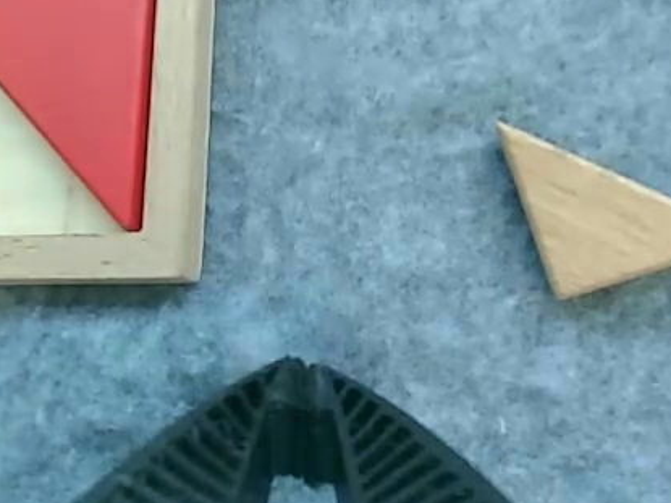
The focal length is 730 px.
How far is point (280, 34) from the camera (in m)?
0.153
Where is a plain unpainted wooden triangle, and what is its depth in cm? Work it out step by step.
Pixel: (610, 215)
Edge pixels: (574, 296), (627, 178)
Apparent span = √((627 - 574)² + (296 - 178)²) = 129 px
Physical span ≈ 2.2 cm
Depth = focal length × physical span / apparent span = 730 × 2.2 / 129 = 12.4 cm
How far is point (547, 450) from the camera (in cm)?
13.1
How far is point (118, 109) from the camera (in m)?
0.149
